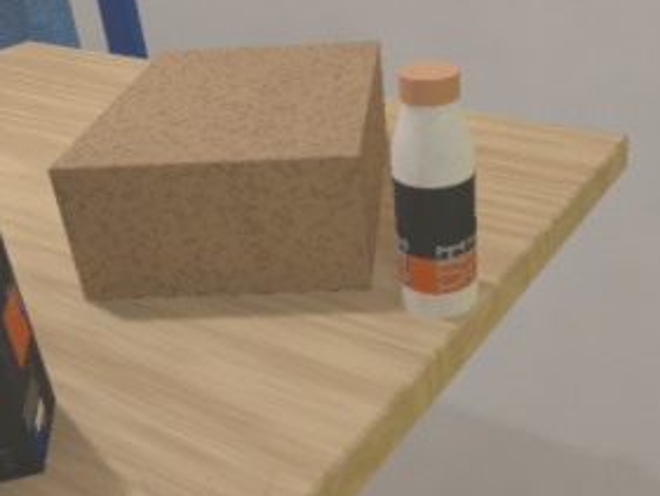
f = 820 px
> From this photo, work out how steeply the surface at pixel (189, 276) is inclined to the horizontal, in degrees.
90°
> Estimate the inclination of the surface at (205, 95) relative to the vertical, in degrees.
90°
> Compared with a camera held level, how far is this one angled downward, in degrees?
30°
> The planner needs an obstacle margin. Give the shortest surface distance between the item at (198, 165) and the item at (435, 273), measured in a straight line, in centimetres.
2cm
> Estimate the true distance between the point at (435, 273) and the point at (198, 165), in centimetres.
14cm
